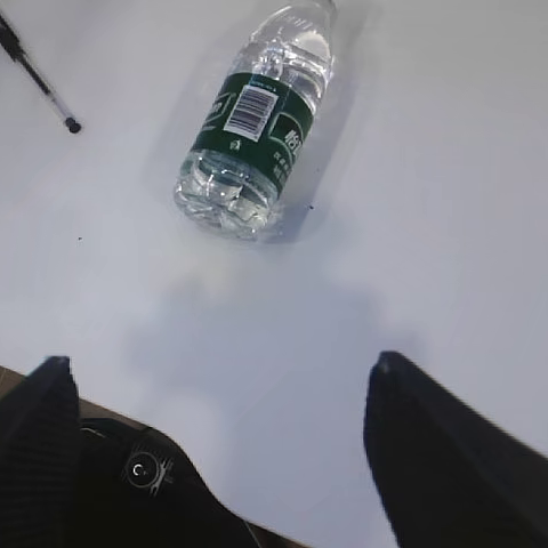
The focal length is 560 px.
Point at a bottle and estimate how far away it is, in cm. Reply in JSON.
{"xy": [238, 164], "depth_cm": 30.9}
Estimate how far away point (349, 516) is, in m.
0.295
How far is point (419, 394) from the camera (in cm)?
9.6
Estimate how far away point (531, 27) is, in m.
0.371
